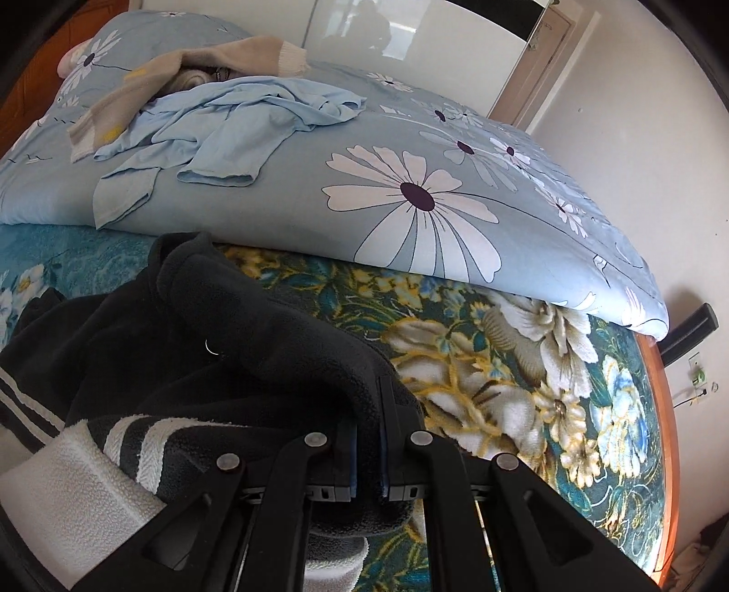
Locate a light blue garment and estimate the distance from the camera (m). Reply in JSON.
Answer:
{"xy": [237, 119], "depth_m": 0.239}

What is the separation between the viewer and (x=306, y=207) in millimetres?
221

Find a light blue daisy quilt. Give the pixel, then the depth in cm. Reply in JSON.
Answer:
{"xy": [456, 182], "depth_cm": 30.2}

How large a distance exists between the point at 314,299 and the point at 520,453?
0.22 m

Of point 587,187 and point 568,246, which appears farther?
point 587,187

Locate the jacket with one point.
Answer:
(205, 346)

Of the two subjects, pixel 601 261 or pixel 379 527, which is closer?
pixel 379 527

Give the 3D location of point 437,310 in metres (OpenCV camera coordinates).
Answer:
(0.068, -0.003, 0.253)

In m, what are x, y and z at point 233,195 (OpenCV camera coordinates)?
(-0.115, -0.104, 0.212)

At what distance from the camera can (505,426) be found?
8.06 inches

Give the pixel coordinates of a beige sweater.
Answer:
[219, 59]

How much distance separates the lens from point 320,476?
0.07 m

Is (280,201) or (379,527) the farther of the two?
(280,201)

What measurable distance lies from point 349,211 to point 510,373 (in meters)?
0.21

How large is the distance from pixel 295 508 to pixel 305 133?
1.255 ft

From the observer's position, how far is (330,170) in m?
0.26

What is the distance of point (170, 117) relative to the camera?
25.3 cm

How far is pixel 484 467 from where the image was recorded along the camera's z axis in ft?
0.22

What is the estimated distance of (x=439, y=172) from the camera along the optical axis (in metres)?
0.31

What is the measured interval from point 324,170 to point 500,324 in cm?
24.0

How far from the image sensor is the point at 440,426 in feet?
0.63
